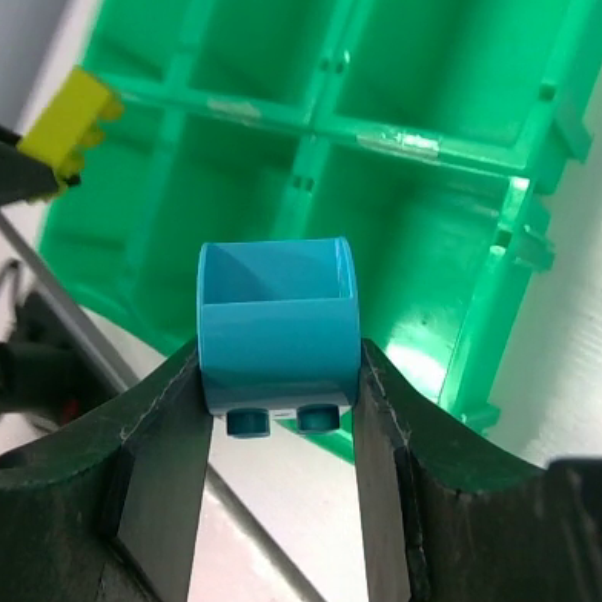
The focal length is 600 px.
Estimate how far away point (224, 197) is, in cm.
43.9
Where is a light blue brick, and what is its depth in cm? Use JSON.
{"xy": [275, 318], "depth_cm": 12.0}
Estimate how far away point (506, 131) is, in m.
0.342
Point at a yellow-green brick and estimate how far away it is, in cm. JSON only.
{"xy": [69, 120], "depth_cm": 26.3}
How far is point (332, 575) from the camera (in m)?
0.382
